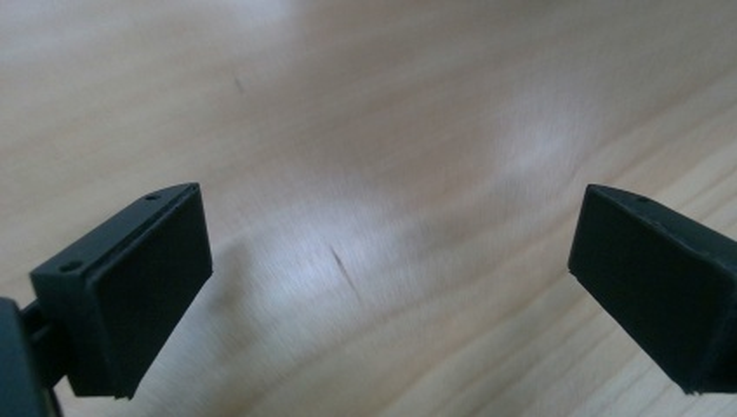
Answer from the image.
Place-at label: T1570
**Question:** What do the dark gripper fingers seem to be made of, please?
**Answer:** They seem to be made of black plastic or rubber, though I can't be certain.

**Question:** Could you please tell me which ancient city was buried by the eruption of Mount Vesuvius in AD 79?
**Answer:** Pompeii was buried by that eruption, along with nearby towns such as Herculaneum.

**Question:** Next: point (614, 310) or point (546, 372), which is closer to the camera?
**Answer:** point (614, 310)

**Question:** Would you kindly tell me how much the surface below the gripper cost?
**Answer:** I'm sorry, but I can't tell its price from a photo.

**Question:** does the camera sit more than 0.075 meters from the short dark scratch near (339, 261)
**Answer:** Yes.

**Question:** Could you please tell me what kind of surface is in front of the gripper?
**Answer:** A light wood-grain surface.

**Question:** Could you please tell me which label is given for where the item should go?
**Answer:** The label given is T1570.

